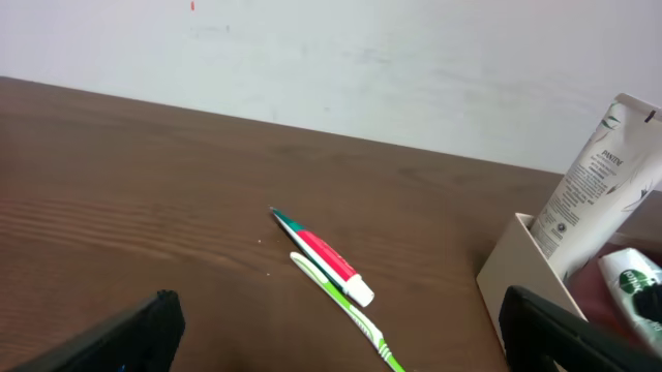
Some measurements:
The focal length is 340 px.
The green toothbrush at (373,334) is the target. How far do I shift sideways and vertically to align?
3.3cm right and 15.7cm down in the gripper's own frame.

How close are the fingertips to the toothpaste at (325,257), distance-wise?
Something like 22.9cm.

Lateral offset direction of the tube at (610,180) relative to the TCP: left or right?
Right, judging by the image.

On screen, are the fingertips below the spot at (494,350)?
No.

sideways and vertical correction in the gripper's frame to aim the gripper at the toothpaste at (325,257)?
The in-plane displacement from the gripper axis to the toothpaste at (325,257) amounts to 0.8cm left and 13.1cm down.

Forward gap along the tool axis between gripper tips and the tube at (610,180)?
15.5cm along the approach axis.

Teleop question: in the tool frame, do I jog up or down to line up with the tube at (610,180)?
In the end effector's frame, pointing straight at the tube at (610,180) requires the gripper to move down.

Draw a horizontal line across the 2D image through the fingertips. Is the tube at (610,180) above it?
Yes.

